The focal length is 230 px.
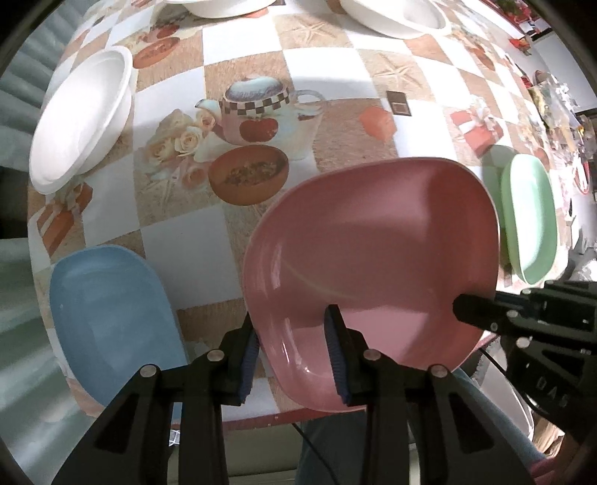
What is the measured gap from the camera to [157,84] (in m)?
0.12

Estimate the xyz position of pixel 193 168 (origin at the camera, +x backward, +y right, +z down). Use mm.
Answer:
(-135, -67, -58)

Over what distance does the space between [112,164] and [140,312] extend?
11.9 cm

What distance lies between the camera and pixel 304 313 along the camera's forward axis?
125 millimetres

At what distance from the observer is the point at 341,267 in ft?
0.40

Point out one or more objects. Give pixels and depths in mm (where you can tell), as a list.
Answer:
- white bowl [82, 115]
- pink square plate [373, 254]: 121 mm
- blue plate [111, 317]: 137 mm

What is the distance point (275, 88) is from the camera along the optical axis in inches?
5.27

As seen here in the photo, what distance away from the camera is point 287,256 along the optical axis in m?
0.12

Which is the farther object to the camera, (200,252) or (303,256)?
(200,252)

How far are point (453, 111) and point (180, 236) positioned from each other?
0.26 m

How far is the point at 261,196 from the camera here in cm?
14.0

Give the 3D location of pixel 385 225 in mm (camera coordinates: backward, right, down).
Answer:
(-116, 50, -16)

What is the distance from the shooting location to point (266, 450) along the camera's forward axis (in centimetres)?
54.5

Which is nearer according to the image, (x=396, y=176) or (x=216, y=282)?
(x=396, y=176)

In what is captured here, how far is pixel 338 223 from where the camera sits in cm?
11.2

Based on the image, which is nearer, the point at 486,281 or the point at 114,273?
the point at 486,281

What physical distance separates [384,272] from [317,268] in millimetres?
40

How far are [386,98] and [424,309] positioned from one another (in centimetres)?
16.1
